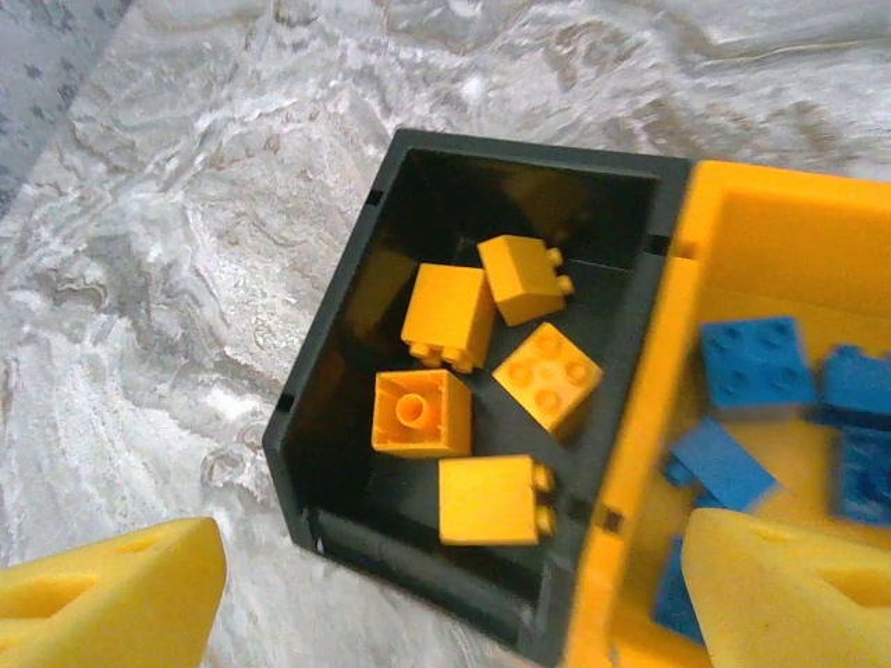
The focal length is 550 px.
Operator: In 'from the camera, the orange lego @ x=450, y=319 is on the ___ of the blue brick @ x=756, y=369', which option is incorrect, left or right?
Options: right | left
Robot: right
Operator: Suppose the blue brick @ x=756, y=369 stays put and the gripper edges left from the camera's view. Does the gap between them shrink?
Options: yes | no
Robot: no
